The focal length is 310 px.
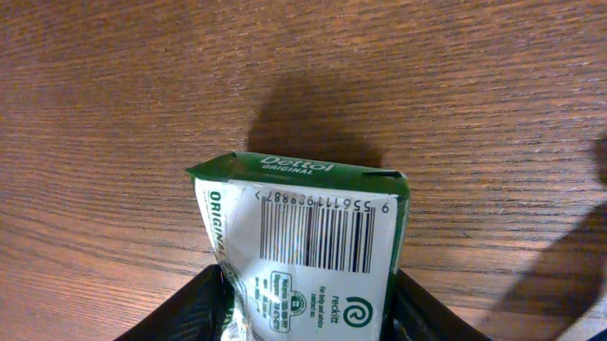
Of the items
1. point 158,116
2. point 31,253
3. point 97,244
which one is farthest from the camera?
point 31,253

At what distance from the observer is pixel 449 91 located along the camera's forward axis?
0.258 feet

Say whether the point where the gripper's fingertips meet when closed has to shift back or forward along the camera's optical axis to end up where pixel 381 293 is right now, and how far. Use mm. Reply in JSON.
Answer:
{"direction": "back", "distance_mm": 29}

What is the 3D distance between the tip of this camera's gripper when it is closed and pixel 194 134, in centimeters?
6.2

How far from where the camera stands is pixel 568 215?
0.250ft

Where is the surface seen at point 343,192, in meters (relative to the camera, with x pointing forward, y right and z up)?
(0.063, 0.008, -0.004)

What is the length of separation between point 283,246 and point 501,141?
61 mm

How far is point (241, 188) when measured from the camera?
0.225ft

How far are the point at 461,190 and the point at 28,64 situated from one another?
177 mm

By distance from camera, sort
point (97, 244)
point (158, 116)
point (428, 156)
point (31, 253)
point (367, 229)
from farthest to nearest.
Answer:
point (31, 253) → point (97, 244) → point (158, 116) → point (428, 156) → point (367, 229)

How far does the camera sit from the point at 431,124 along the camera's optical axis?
8.2 centimetres

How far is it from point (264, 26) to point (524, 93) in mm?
72

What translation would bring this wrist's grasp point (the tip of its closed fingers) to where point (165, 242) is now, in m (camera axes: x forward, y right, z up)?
(0.034, -0.057, 0.003)

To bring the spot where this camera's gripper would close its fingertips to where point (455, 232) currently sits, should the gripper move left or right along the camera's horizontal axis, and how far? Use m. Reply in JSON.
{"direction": "right", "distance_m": 0.044}

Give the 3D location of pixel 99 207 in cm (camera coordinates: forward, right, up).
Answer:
(13.9, -9.3, -1.7)

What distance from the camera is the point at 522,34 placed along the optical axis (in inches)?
2.78

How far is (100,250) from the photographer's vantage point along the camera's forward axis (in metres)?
0.146

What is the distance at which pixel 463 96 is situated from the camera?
78 millimetres

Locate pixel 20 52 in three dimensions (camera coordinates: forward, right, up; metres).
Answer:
(0.132, -0.123, 0.051)

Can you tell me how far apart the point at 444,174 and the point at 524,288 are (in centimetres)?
3.8

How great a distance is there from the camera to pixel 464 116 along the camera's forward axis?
7.9 cm

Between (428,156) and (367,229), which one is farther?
(428,156)

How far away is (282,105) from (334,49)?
2.3 cm

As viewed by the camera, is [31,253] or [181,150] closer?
[181,150]

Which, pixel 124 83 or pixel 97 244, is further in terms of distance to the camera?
pixel 97 244

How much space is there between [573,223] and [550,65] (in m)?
0.039

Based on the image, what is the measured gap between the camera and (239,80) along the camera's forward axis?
0.324 feet
